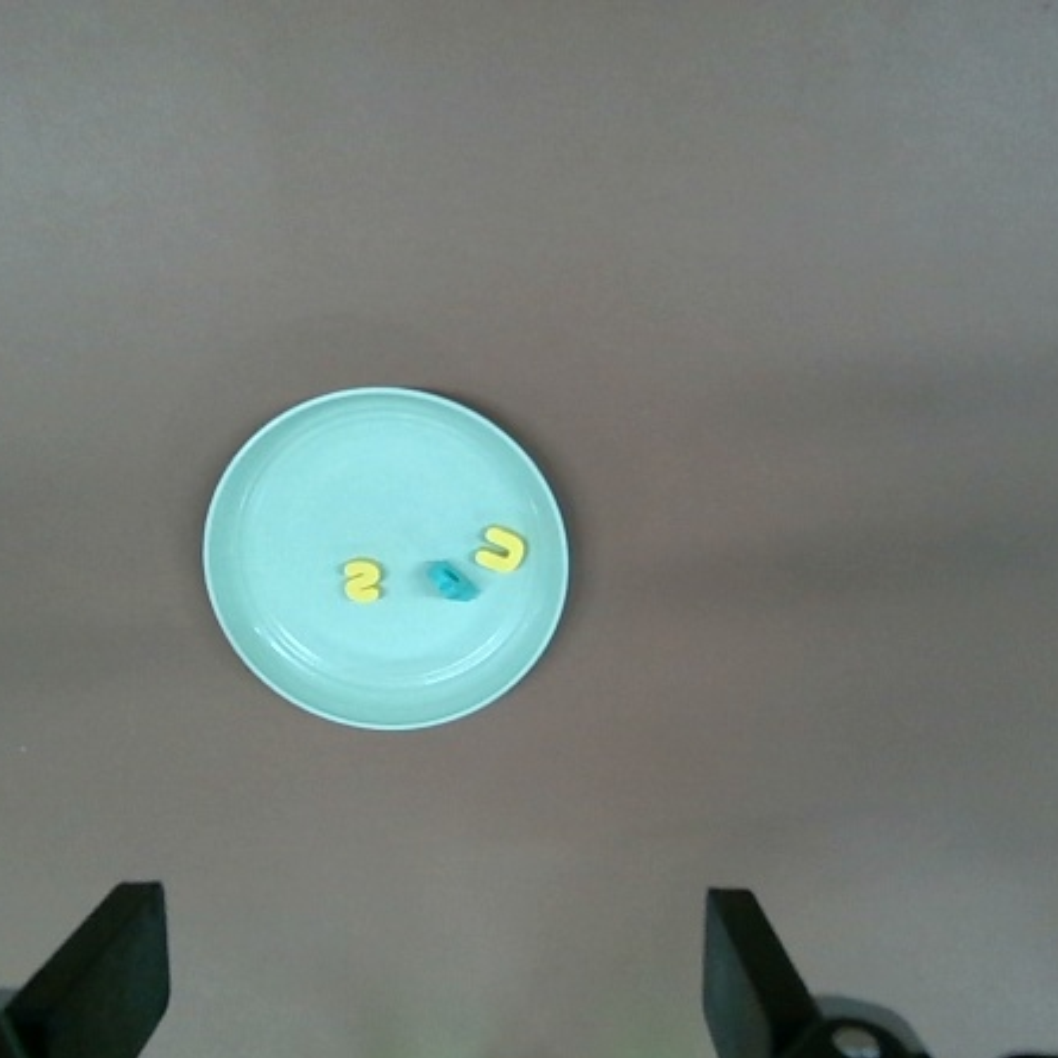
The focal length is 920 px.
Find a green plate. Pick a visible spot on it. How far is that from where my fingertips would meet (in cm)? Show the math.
Where the fingertips would meet: at (444, 909), depth ≈ 16.4 cm
Green plate: at (381, 671), depth ≈ 54.4 cm
Forward = object depth - fingertip depth = 54.4 - 16.4 = 38.0 cm
Right of the fingertips ≈ -6.2 cm
Down from the fingertips ≈ -0.2 cm
Total distance = √(forward² + right² + down²) = √(38.0² + (-6.2)² + (-0.2)²) = 38.5 cm
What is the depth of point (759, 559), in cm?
52.8
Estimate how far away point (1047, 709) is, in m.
0.563
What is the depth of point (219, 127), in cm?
44.5
